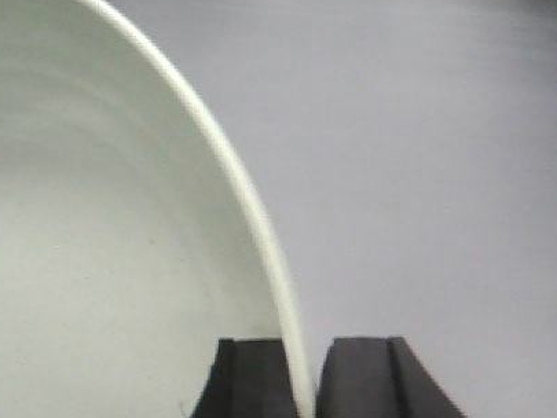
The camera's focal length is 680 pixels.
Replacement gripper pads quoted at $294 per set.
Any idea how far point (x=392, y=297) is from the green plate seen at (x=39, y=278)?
Roughly 138.8 cm in a straight line.

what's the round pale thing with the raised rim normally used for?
Holding or serving food

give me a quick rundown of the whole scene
A pale, greenish-white round dish with a raised rim fills the left side, partly cut off by the frame. Two dark gripper fingertips show at the bottom, one on each side of the rim. The rest is a plain, blurry grey surface.

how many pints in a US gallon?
8 pints

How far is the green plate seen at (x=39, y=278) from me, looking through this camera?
Looks like 16.8 cm.

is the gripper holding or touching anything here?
Looks like the rim of the pale round dish, between its fingers

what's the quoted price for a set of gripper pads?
$294

